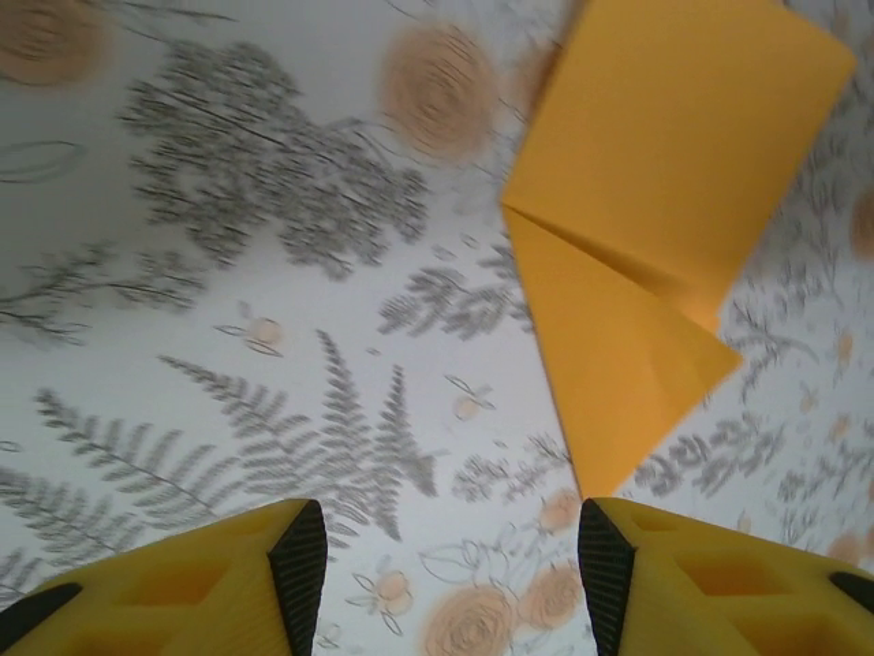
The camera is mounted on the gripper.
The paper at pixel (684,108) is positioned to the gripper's right.
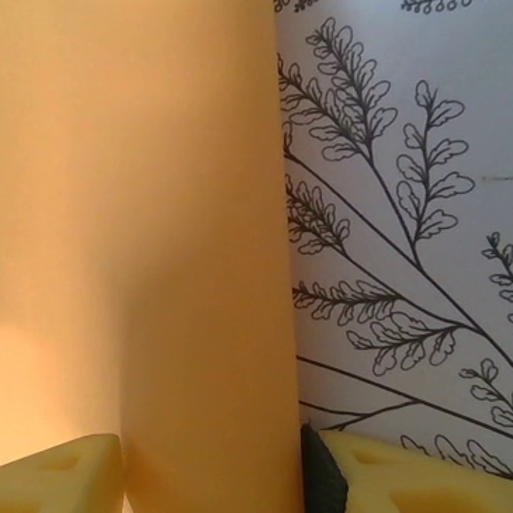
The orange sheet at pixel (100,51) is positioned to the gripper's left.
